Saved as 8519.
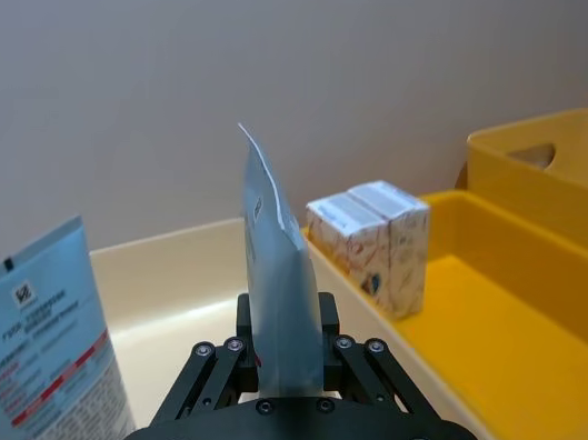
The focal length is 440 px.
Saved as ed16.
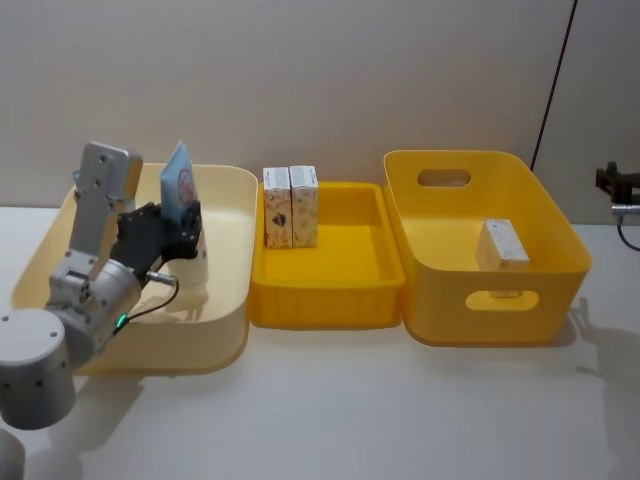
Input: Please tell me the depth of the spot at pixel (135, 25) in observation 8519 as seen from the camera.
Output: About 29.7cm.
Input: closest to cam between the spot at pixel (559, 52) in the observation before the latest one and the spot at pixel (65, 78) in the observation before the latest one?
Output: The spot at pixel (65, 78) in the observation before the latest one.
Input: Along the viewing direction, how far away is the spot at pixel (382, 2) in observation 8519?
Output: About 35.3cm.
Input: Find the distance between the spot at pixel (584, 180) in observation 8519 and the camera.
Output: About 50.3cm.
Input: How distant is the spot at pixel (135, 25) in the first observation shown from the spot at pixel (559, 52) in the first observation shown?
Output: About 39.4cm.
